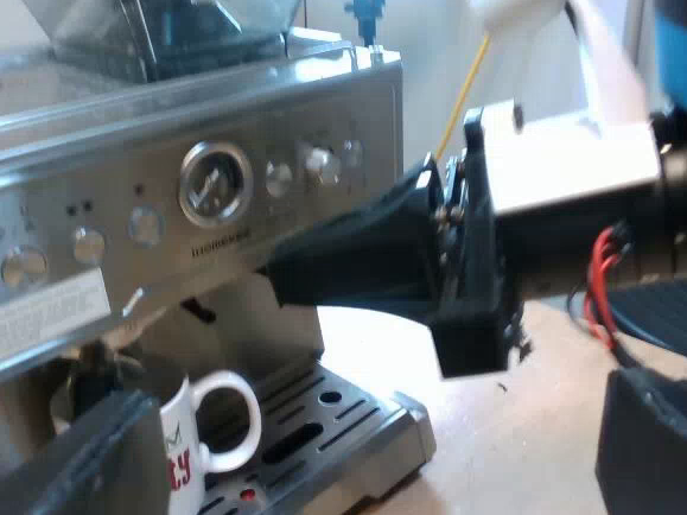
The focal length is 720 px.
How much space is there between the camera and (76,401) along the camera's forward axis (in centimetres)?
36.0

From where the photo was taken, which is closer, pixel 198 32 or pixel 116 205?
pixel 116 205

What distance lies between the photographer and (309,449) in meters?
0.525

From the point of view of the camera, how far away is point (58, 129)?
32.5cm

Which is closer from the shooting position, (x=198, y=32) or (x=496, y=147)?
(x=496, y=147)

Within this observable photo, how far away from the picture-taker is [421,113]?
175.8cm

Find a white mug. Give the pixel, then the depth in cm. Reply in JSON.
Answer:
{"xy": [197, 444], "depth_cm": 46.5}

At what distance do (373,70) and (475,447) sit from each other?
333mm

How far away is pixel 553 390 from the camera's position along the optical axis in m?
0.669

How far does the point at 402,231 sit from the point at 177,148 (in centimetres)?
16.2

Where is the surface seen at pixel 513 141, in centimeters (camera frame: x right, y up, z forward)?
(5.6, 3.8, 23.9)

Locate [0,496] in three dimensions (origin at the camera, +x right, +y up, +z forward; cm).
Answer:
(-3.9, -2.7, 8.4)

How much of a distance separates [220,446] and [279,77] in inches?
10.89

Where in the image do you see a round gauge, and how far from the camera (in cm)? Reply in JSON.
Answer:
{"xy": [214, 183], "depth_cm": 38.1}

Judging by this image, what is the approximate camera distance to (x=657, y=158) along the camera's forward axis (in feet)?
0.720

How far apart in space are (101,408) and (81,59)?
15.93 inches

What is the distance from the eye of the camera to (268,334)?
0.591m

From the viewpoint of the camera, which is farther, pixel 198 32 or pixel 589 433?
pixel 589 433

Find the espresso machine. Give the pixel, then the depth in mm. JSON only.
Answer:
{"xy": [268, 124], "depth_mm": 395}

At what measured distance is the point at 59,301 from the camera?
0.336 metres

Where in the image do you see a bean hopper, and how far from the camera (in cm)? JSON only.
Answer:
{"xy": [161, 17], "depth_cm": 41.0}
